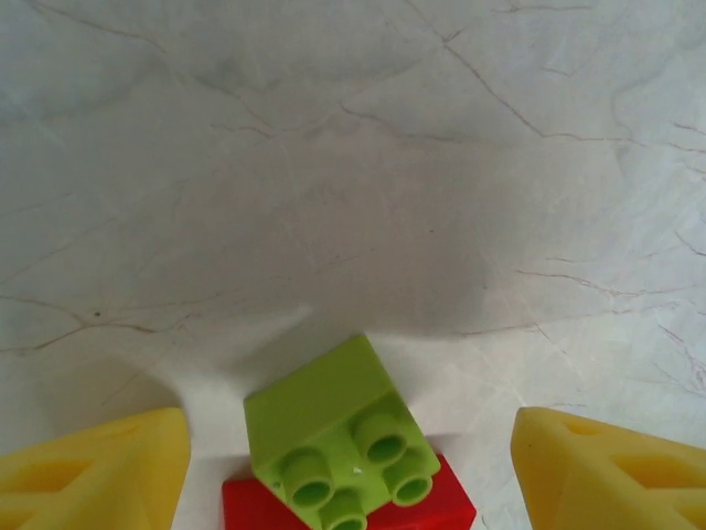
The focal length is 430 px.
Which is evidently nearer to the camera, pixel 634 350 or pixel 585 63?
pixel 585 63

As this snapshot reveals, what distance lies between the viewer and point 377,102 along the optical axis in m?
0.077

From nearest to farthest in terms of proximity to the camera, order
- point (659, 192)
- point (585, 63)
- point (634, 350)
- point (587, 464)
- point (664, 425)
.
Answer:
point (587, 464)
point (585, 63)
point (659, 192)
point (634, 350)
point (664, 425)

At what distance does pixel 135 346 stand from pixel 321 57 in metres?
0.063

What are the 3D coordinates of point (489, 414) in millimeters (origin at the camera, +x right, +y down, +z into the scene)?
(42, 43, 126)

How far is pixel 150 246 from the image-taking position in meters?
0.076

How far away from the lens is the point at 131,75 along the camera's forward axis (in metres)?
0.064

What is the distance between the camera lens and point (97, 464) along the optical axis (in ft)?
0.217

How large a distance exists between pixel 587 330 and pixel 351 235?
8.1 cm

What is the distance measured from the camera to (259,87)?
7.0cm

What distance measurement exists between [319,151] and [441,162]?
2.5 cm

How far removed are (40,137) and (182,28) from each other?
2.7 centimetres

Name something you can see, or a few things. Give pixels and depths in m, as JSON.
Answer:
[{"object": "lime green lego", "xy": [331, 426], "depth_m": 0.081}]

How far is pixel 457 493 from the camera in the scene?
0.116m

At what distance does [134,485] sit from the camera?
71mm

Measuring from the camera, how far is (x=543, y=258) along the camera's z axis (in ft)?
0.346

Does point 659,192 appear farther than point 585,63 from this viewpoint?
Yes

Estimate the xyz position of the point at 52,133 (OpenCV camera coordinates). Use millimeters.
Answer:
(-44, -20, 64)
